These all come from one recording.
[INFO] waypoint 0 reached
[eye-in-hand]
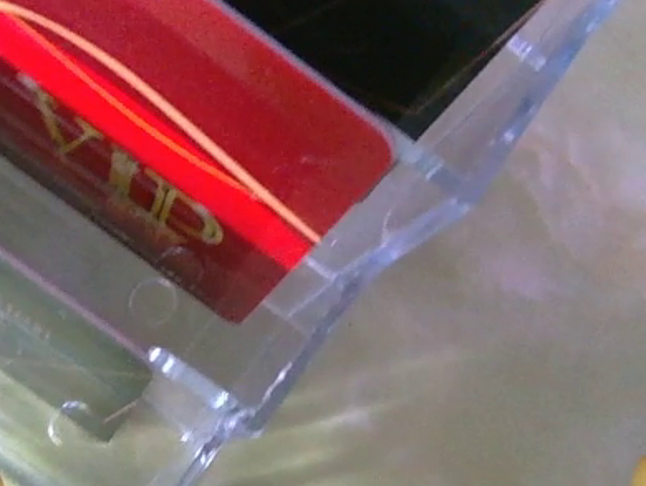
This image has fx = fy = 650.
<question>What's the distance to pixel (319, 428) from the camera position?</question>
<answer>12.1 cm.</answer>
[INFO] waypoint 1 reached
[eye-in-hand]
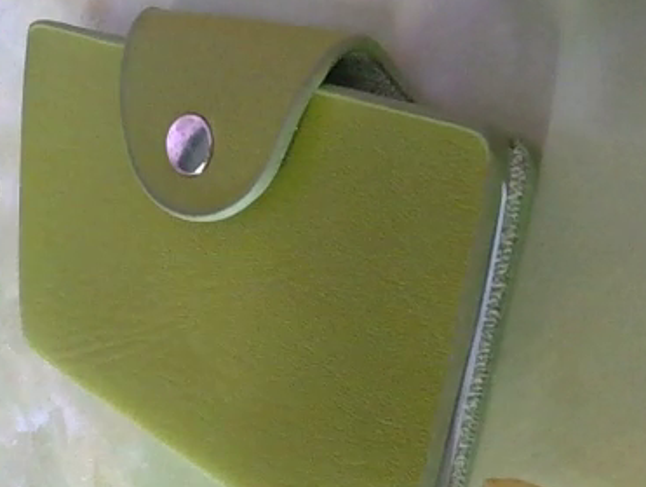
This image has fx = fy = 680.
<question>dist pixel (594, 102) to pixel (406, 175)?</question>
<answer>2.7 cm.</answer>
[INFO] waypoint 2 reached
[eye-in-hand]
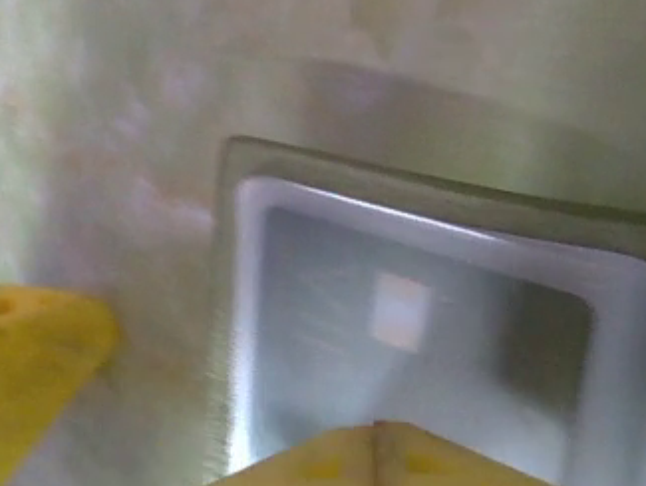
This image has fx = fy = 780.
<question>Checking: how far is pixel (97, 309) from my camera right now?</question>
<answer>21.6 cm.</answer>
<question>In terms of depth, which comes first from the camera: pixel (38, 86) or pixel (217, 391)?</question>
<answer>Pixel (217, 391).</answer>
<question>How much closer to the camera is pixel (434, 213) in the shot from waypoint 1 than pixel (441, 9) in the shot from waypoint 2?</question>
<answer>3.7 cm.</answer>
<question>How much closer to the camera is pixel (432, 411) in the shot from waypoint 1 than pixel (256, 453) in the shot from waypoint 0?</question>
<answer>2.6 cm.</answer>
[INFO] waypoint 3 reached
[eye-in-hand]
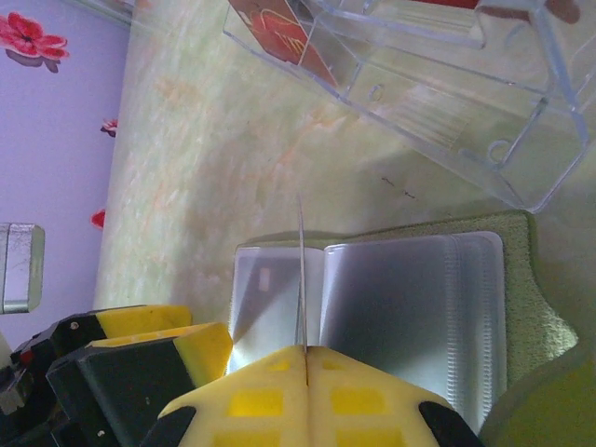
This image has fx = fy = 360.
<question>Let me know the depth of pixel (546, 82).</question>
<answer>10.4 cm.</answer>
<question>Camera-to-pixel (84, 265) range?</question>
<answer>62.0 cm.</answer>
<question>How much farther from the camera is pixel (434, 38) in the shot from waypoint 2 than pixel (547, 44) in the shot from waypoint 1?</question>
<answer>3.5 cm.</answer>
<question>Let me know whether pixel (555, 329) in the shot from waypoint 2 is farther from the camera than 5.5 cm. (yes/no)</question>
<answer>Yes.</answer>
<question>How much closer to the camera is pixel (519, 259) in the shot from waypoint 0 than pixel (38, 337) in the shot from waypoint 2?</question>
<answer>7.3 cm.</answer>
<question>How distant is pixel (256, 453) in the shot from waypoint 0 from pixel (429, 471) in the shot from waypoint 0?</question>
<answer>3.4 cm.</answer>
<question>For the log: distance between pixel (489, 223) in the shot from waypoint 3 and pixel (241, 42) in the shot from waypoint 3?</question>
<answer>23.2 cm.</answer>
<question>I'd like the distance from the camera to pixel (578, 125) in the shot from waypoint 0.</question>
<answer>14.4 cm.</answer>
